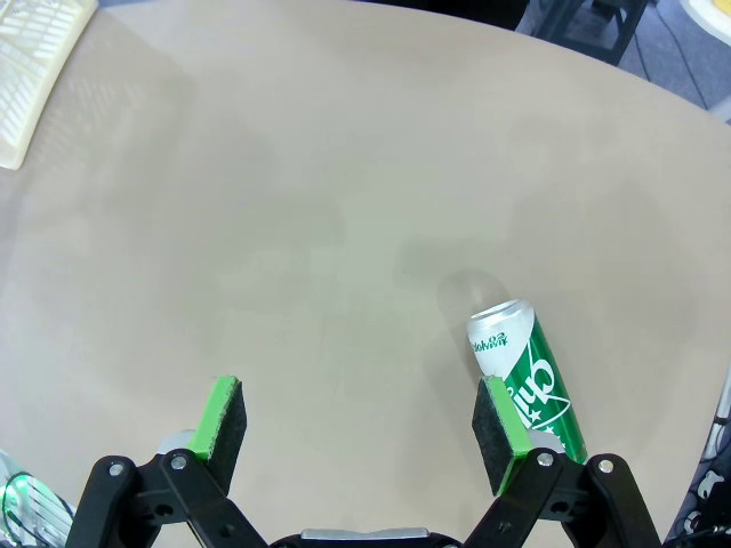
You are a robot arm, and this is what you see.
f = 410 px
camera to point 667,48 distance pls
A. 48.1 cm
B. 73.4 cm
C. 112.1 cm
C
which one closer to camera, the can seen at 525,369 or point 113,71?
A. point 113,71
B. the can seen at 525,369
B
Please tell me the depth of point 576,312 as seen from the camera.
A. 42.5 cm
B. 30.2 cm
B
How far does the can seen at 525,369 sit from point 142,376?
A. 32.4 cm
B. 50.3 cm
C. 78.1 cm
A
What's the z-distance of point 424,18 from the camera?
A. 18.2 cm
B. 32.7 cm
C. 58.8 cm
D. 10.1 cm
B
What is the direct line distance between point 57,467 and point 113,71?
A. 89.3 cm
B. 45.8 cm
B
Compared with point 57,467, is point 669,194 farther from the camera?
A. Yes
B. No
B
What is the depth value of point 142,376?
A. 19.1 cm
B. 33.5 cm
B
